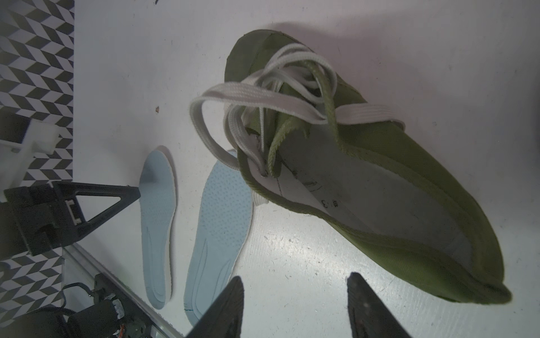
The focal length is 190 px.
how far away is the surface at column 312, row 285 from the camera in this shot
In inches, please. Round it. 8 inches
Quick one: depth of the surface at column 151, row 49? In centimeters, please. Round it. 29 centimeters
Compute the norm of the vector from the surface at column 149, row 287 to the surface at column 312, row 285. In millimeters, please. 294 millimeters
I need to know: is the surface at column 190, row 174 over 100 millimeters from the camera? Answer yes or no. Yes
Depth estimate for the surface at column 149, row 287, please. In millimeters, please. 321 millimeters
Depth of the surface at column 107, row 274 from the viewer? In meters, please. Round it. 0.39 meters
